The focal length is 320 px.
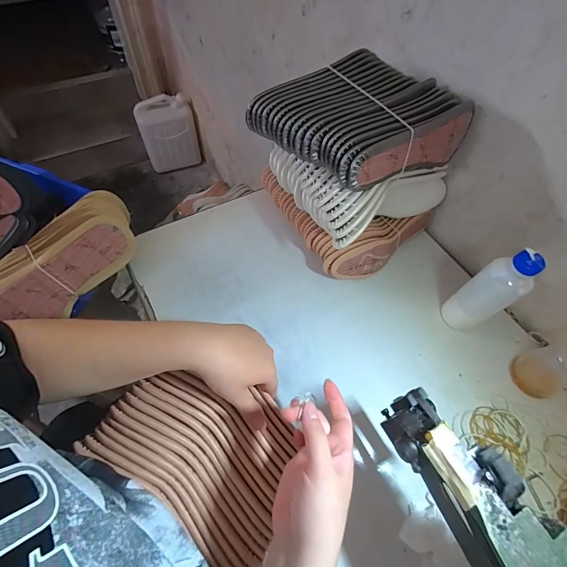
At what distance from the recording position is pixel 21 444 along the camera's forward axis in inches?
9.25

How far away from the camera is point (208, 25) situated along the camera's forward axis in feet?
3.550

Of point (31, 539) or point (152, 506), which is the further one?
point (152, 506)

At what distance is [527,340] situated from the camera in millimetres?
520

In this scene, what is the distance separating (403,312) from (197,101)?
4.570 feet

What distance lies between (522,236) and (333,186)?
0.295 metres

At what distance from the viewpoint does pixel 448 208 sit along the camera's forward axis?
573 millimetres

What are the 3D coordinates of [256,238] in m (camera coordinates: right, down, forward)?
(-0.050, -0.085, 0.613)

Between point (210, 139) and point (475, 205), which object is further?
point (210, 139)

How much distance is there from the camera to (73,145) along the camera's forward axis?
5.239ft

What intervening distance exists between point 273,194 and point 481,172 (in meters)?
0.341

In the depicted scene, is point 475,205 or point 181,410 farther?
point 475,205

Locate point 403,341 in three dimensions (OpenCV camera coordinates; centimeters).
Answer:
(19.1, 9.3, 51.5)

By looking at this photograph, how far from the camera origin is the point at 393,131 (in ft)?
1.262

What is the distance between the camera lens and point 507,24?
15.20 inches

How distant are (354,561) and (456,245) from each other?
0.505 m

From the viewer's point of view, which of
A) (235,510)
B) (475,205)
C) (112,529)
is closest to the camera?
(112,529)

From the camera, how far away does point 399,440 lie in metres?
0.294

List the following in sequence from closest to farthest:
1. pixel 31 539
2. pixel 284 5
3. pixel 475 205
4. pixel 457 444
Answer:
pixel 31 539 → pixel 457 444 → pixel 475 205 → pixel 284 5

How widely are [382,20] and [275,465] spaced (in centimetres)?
67.4

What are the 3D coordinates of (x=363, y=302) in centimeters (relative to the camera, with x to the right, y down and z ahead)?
(13.5, 3.2, 54.5)

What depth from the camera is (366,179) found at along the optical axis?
394mm

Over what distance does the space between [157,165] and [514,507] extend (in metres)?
1.881
